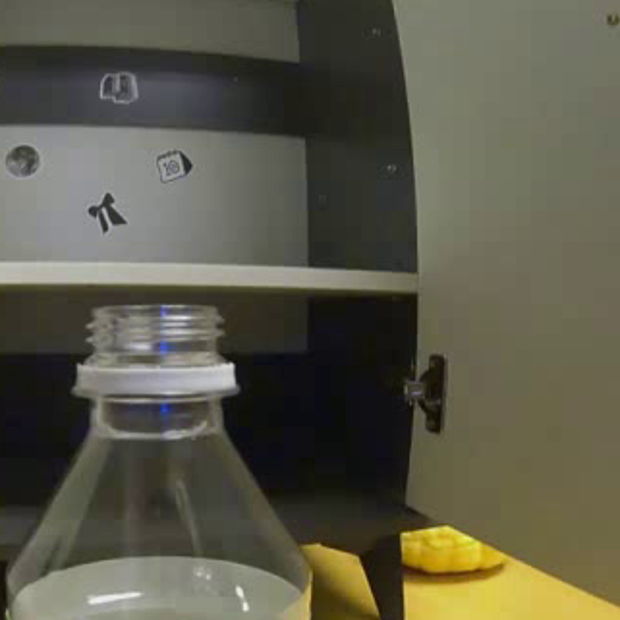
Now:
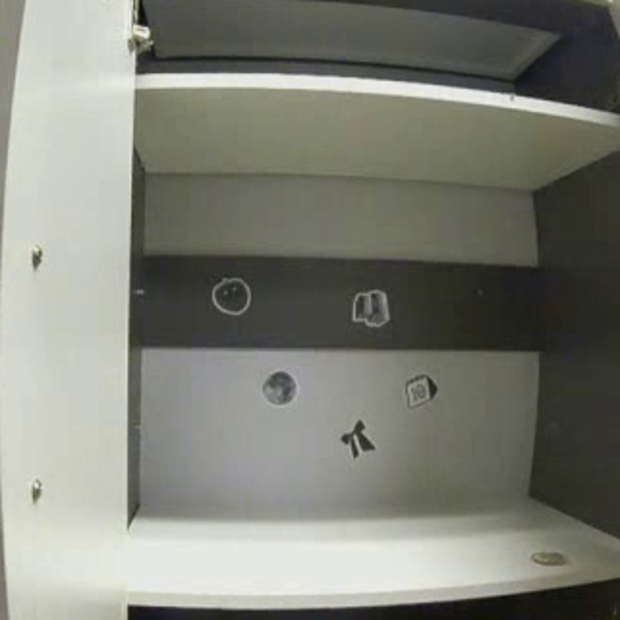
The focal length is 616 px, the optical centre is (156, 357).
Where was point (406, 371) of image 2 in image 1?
[157, 147]
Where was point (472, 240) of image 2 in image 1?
[231, 37]
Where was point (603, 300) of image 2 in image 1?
[357, 57]
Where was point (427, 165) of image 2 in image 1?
out of view
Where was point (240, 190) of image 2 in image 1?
out of view
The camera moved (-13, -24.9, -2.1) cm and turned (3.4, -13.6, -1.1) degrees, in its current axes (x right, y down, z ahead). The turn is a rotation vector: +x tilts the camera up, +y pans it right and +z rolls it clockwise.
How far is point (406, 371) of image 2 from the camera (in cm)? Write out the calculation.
In image 1: (157, 147)
Lens distortion: too large to triangulate
Depth ~ 68.9 cm
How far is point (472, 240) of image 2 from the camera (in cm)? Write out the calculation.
In image 1: (231, 37)
Lens distortion: too large to triangulate
Depth ~ 68.2 cm
